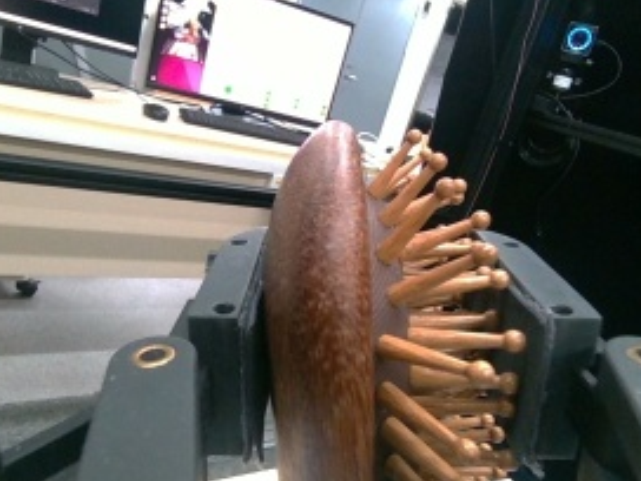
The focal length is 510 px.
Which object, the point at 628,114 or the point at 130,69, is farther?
the point at 130,69

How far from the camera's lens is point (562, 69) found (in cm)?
128.5

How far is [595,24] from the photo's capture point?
126.0cm

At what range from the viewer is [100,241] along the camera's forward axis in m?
1.324

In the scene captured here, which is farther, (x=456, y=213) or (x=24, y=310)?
(x=24, y=310)

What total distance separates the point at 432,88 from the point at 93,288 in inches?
163.14

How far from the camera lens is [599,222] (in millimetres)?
1271

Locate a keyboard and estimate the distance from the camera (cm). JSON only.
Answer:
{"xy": [239, 126], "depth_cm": 153.5}

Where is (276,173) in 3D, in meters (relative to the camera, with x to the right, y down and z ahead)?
(-0.120, -0.184, 1.408)

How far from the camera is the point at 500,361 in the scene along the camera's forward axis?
0.087m

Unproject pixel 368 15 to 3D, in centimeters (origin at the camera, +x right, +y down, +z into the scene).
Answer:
(44.4, -206.6, 468.9)

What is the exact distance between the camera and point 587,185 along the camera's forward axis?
1295 millimetres

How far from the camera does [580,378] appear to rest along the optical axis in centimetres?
7.6

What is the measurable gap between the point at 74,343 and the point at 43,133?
0.762 metres

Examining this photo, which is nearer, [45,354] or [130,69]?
[45,354]

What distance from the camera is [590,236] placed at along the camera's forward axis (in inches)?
50.91

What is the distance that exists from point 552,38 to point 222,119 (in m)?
0.925

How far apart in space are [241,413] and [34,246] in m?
1.365
